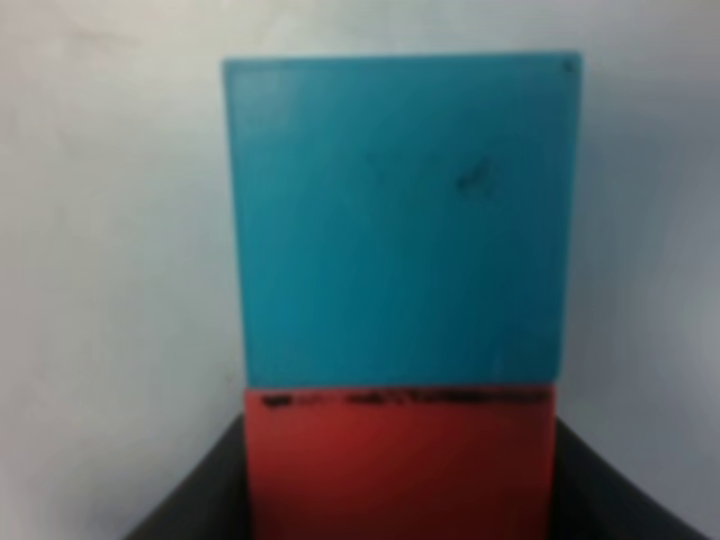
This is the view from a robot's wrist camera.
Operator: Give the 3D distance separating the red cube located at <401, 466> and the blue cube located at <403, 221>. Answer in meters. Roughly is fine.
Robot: about 0.03 m
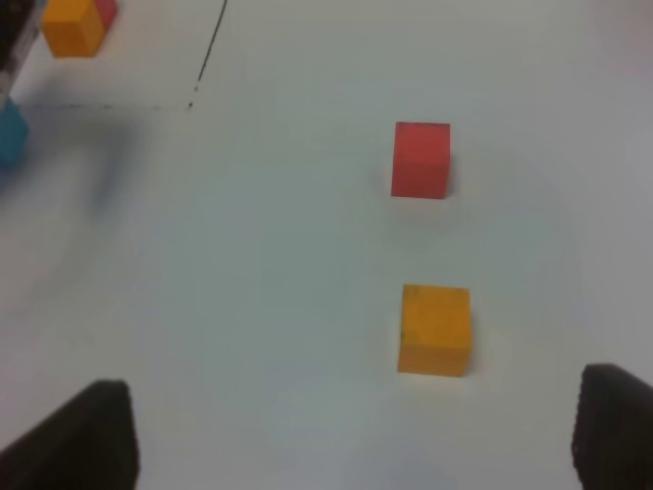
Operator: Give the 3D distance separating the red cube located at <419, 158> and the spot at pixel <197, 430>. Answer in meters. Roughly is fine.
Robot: about 0.23 m
